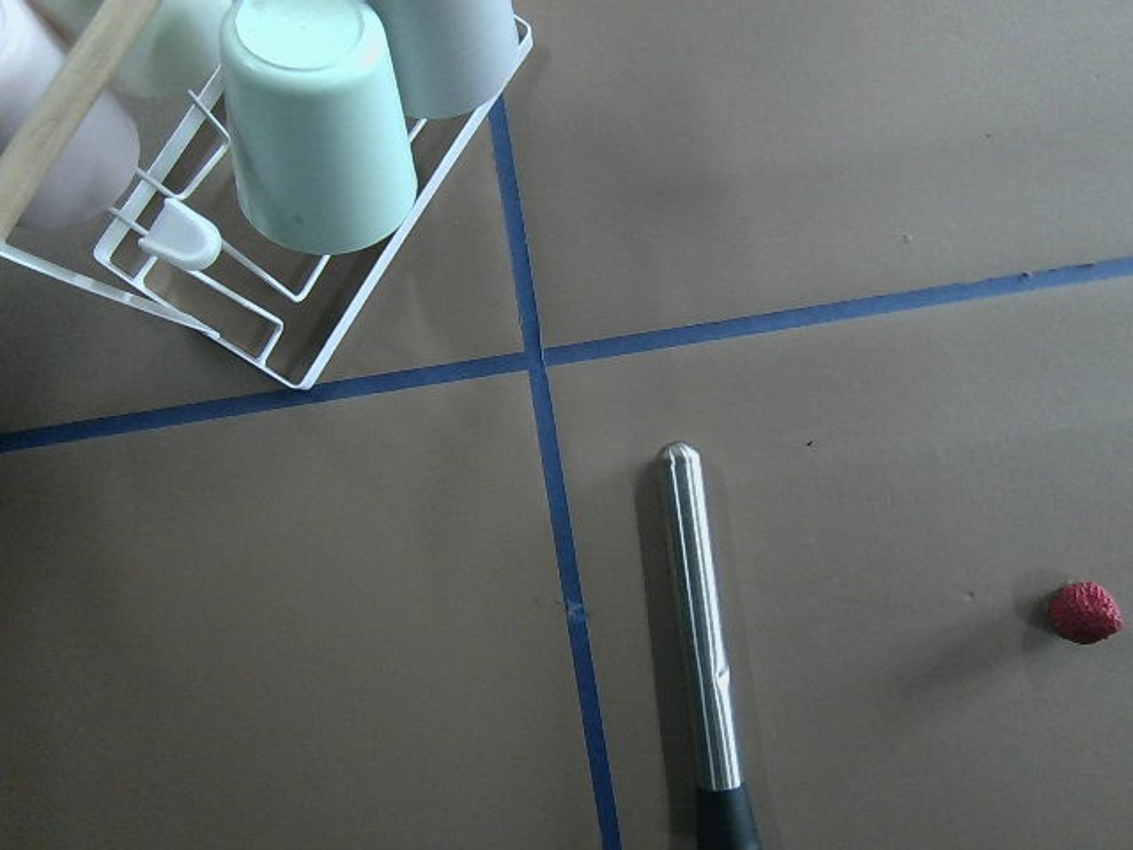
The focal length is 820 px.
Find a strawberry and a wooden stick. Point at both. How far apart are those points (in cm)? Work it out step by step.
Strawberry: pixel (1087, 610), depth ≈ 40.2 cm
Wooden stick: pixel (71, 96), depth ≈ 27.5 cm
Offset in the image plane ≈ 46.6 cm
Depth offset = 40.2 − 27.5 = 12.7 cm
Distance = √(offset in the image plane² + depth offset²) = √(46.6² + 12.7²) = 48.3 cm
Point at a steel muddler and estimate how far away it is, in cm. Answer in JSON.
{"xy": [701, 620], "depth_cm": 40.9}
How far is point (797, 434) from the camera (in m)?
0.432
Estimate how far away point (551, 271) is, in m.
0.436
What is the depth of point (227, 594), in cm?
42.8
